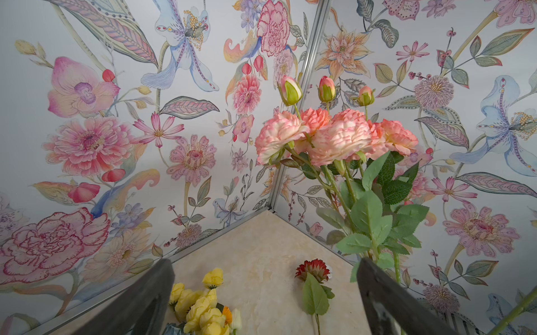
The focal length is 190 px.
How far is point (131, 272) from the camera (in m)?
0.50
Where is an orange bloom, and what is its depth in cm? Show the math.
Position in the image: (344, 52)
Opposite edges: (320, 53), (367, 54)
Apparent span = sqrt((367 - 320)^2 + (54 - 53)^2) = 47 px
True span: about 17.8 cm
Distance from the camera = focal length * true span / apparent span = 190 * 17.8 / 47 = 72.0 cm
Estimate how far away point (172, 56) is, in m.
0.40
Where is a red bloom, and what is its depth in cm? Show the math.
Position in the image: (316, 268)
Opposite edges: (297, 268), (330, 271)
Apparent span = sqrt((330 - 297)^2 + (271 - 268)^2) = 33 px
True span: about 10.4 cm
Distance from the camera = focal length * true span / apparent span = 190 * 10.4 / 33 = 59.9 cm
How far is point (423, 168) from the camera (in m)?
0.63
